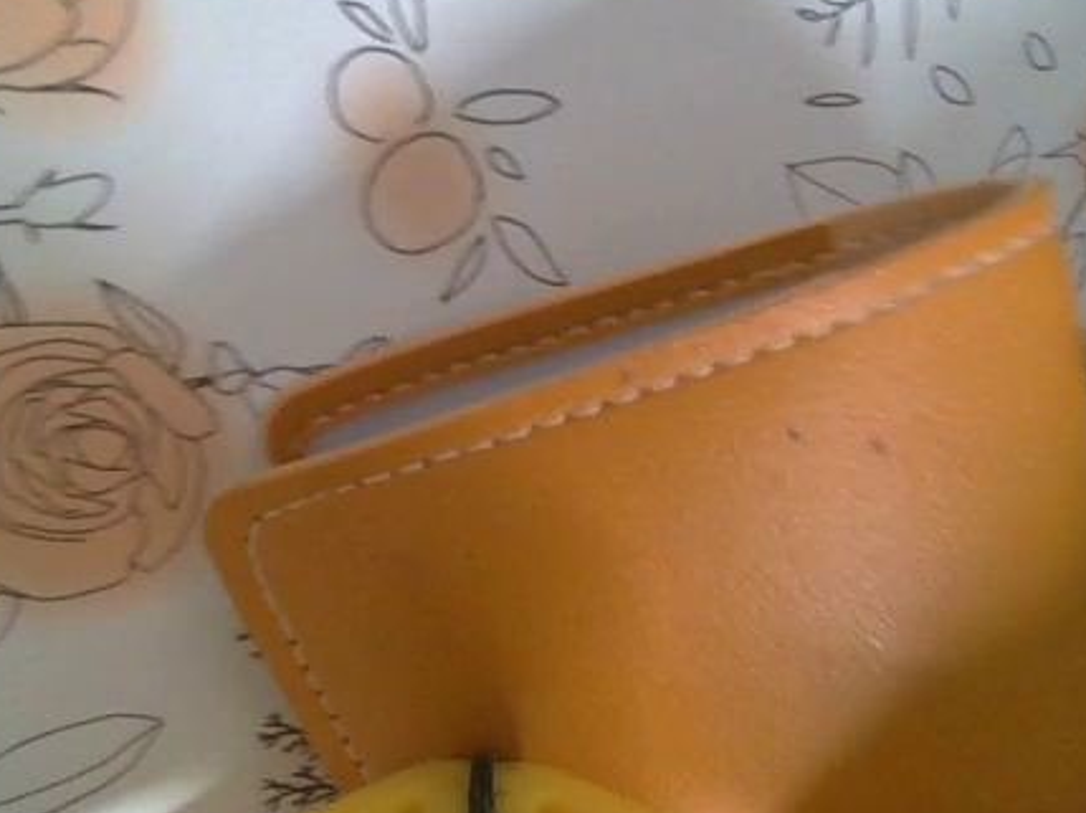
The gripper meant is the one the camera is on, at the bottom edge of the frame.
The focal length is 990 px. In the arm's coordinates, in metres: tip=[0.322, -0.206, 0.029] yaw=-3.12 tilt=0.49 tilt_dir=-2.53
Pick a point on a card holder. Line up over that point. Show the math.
Card holder: pixel (730, 535)
Where the gripper would land: (412, 732)
Gap right in the picture ≈ 0.018 m
Gap up in the picture ≈ 0.029 m
Picture right, in the arm's axes = (cos(yaw), sin(yaw)) = (cos(-3.12), sin(-3.12)) = (-1.000, -0.022)
Picture up, in the arm's axes = (-sin(yaw), cos(yaw)) = (0.022, -1.000)
Move = gap right × picture right + gap up × picture up = 0.018 × (-1.000, -0.022) + 0.029 × (0.022, -1.000) = (-0.017, -0.029) m
New position = tip + move = (0.322, -0.206) + (-0.017, -0.029) = (0.305, -0.235) m
Length of the move = √((-0.017)² + (-0.029)²) = 0.034 m
Already lined up (within 0.02 m)? 0.034 ≥ 0.02, so no
